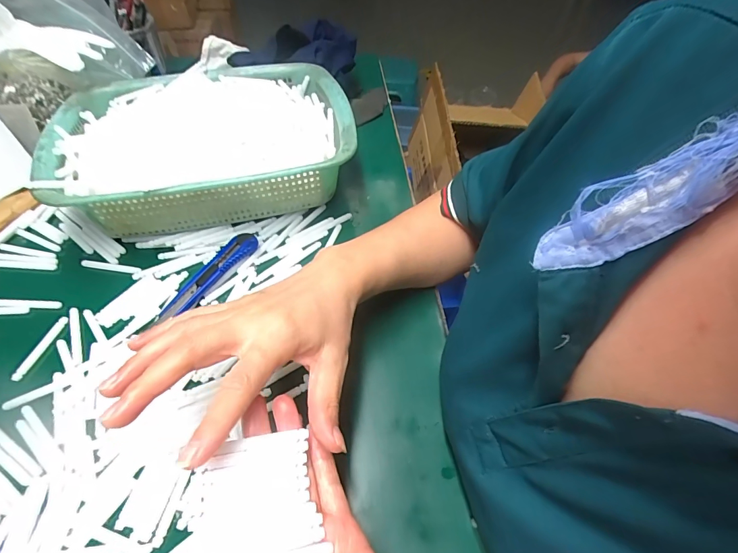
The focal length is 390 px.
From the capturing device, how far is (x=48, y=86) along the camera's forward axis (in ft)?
1.395

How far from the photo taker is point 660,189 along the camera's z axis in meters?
0.161

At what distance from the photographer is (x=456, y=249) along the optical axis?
1.149 ft

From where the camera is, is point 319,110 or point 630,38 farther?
point 319,110

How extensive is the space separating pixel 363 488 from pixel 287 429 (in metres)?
0.083

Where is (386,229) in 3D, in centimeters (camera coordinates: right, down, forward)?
(1.5, -4.2, 34.5)

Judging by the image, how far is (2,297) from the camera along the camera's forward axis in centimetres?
35.3

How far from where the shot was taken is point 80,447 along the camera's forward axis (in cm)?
27.5

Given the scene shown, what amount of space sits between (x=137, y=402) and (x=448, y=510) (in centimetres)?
20.7

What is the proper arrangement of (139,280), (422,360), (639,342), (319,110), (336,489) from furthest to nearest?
1. (319,110)
2. (139,280)
3. (422,360)
4. (336,489)
5. (639,342)

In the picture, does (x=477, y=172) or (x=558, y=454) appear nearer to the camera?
(x=558, y=454)

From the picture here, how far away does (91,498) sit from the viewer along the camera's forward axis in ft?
0.842

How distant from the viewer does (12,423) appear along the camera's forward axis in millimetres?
285

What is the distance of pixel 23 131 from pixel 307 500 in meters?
0.467

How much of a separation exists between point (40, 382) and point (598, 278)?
0.393 m

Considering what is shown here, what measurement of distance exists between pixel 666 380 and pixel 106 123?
1.765 feet

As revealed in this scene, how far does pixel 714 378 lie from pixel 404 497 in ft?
0.644

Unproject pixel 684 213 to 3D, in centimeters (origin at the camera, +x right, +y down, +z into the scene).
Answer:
(12.8, -2.6, 15.7)

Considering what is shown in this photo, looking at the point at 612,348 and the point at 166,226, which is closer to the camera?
the point at 612,348

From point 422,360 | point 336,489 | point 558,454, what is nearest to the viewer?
point 558,454

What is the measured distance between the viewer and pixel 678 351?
15.8 cm

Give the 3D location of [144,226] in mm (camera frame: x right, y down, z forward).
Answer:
(-220, -48, 380)

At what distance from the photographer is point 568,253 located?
18.5 centimetres
